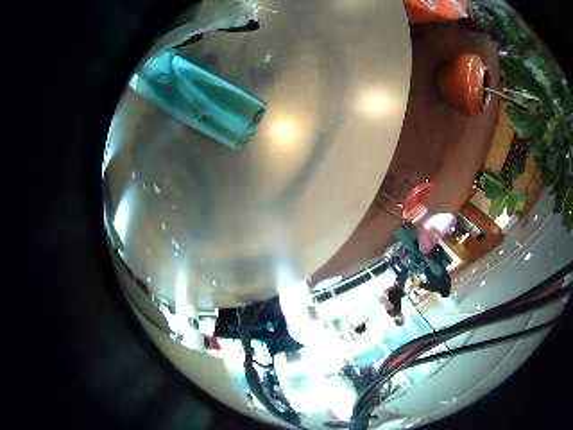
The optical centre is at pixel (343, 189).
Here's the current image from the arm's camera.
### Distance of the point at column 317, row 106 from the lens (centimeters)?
9.8 centimetres

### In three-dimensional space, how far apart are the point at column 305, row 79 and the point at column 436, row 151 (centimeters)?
203.4 centimetres

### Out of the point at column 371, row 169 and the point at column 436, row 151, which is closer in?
the point at column 371, row 169

